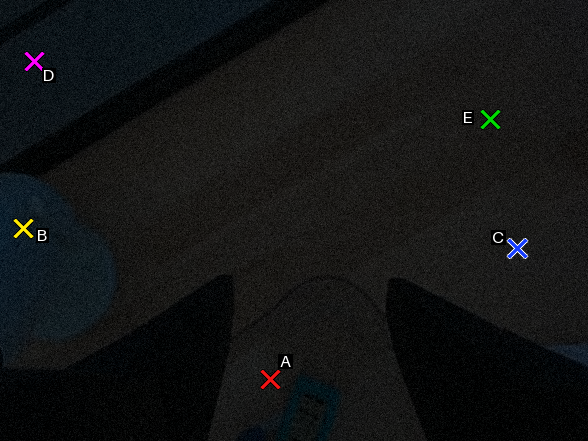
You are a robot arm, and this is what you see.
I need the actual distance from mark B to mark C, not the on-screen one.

about 36.8 cm

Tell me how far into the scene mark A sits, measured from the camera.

about 32.1 cm

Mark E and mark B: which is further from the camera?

mark E

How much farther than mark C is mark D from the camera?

about 109.6 cm

